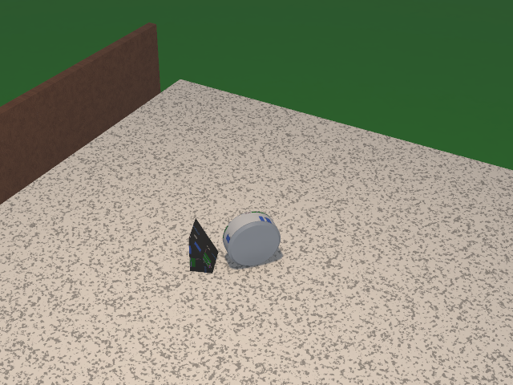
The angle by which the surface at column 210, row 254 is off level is 61 degrees.
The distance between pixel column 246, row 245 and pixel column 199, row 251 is 7.1 centimeters.
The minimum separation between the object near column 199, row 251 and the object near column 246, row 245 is 2.4 centimeters.
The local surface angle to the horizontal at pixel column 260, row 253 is 90 degrees.
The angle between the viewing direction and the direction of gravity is 55 degrees.
